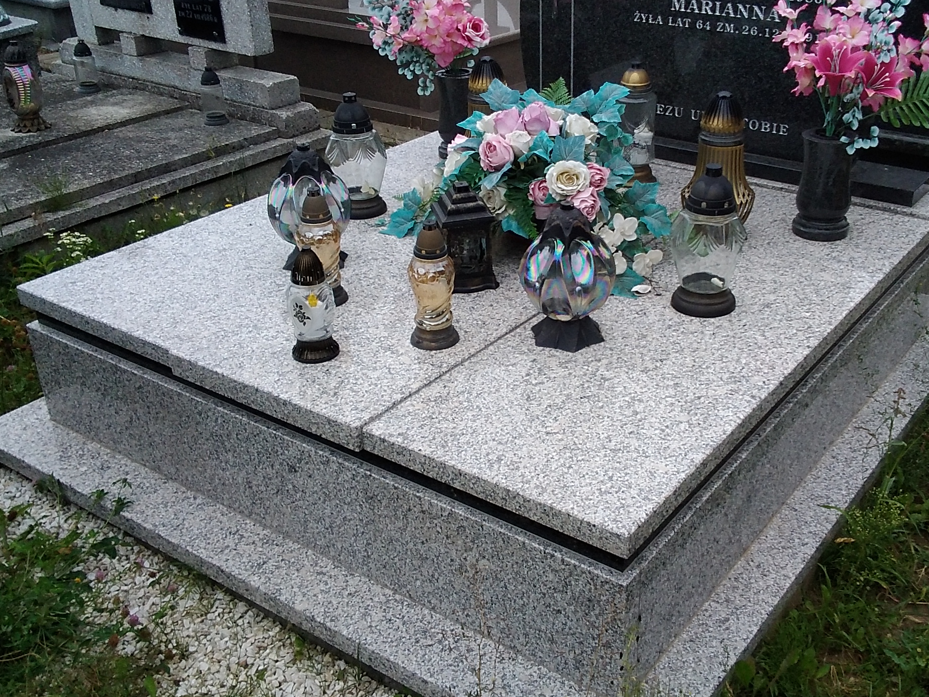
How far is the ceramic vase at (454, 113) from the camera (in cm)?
369.7
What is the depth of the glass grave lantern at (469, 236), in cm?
276.2
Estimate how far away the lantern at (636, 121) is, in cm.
311.4
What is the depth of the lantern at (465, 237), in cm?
276.2
